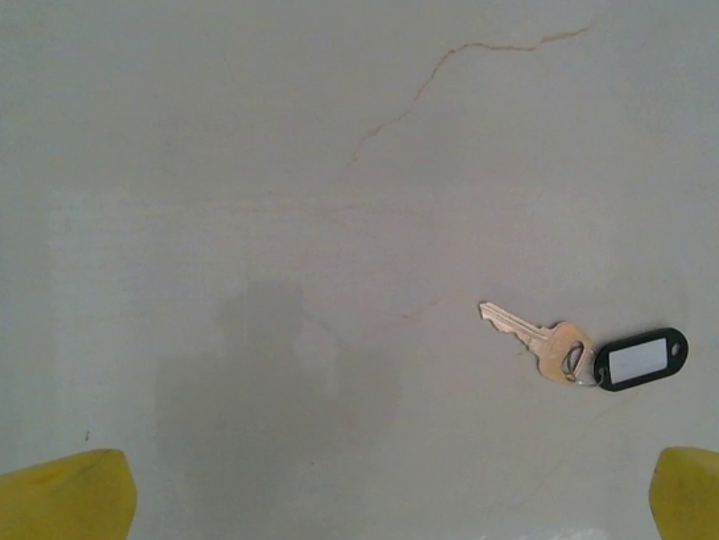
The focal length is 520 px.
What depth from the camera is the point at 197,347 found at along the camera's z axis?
188 mm

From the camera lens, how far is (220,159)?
0.637ft

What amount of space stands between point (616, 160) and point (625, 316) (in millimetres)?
69

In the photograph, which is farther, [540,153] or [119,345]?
[540,153]

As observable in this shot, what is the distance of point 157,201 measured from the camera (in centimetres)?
18.9

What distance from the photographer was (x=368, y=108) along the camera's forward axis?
20.6 centimetres

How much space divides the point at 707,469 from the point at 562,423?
142 millimetres

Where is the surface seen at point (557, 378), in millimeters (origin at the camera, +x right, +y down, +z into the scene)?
(82, 45, 211)

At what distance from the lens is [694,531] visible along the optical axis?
0.079m

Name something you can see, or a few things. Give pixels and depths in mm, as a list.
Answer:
- table (224, 163): 194 mm
- black-tagged key (581, 355): 213 mm

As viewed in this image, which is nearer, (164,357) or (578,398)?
(164,357)

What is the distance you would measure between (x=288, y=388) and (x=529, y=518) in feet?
0.368

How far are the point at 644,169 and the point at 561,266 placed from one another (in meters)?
0.062

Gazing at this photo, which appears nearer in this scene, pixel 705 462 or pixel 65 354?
pixel 705 462

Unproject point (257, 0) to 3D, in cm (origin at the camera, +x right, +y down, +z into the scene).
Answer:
(-3.9, -10.3, 20.1)

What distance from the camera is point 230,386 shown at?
0.189m

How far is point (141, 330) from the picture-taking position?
18.5cm

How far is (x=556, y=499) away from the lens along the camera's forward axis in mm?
208
